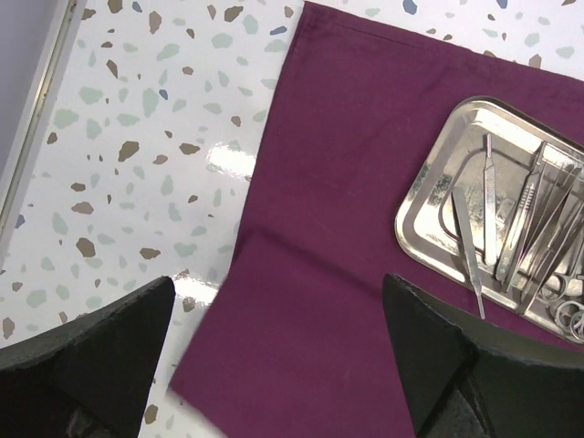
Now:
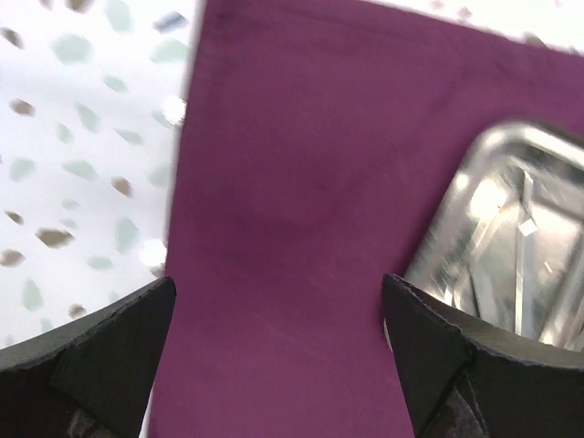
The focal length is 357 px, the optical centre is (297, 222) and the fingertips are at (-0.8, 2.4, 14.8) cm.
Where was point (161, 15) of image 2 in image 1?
[275, 28]
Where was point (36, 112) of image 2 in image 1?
[195, 74]
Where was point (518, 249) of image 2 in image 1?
[483, 181]
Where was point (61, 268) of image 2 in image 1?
[189, 169]
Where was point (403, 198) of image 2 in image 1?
[408, 142]
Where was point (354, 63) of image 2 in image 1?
[382, 59]
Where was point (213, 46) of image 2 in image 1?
[302, 42]
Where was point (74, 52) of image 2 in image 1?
[222, 43]
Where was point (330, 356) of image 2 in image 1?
[355, 247]
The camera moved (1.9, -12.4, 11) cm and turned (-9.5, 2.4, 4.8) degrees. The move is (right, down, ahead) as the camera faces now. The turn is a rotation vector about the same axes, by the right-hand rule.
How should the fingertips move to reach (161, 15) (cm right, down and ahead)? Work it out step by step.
In image 1: (275, 28)
Lens distortion: small
With the camera's turn undone = (275, 28) rotated by (9.5, -2.4, -4.8) degrees = (236, -55)
Parallax in x = 236 - 161 = 75 px
Pixels from centre = 236 - 297 = -61 px
Depth = (focal length * move right - pixels from centre * move ahead) / parallax = (357 * 1.9 - (-61) * 11) / 75 = (678.3 - (-671)) / 75 = 1349.3 / 75 = 18.0 cm
Right of the camera: about -7.0 cm
Down from the camera: about -10.5 cm
From the fingertips = (right, down, depth) - fingertips = (-7.0, -10.5, 18.0) - (-0.8, 2.4, 14.8) = (-6.2, -12.9, 3.2) cm
Would the fingertips close on that exact spot? no
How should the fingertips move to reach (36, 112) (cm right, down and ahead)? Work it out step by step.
In image 1: (195, 74)
Lens distortion: small
With the camera's turn undone = (195, 74) rotated by (9.5, -2.4, -4.8) degrees = (153, 7)
Parallax in x = 153 - 36 = 117 px
Pixels from centre = 153 - 297 = -144 px
Depth = (focal length * move right - pixels from centre * move ahead) / parallax = (357 * 1.9 - (-144) * 11) / 117 = (678.3 - (-1584)) / 117 = 2262.3 / 117 = 19.3 cm
Right of the camera: about -14.3 cm
Down from the camera: about -6.0 cm
From the fingertips = (right, down, depth) - fingertips = (-14.3, -6.0, 19.3) - (-0.8, 2.4, 14.8) = (-13.5, -8.4, 4.5) cm
Would the fingertips close on that exact spot? no
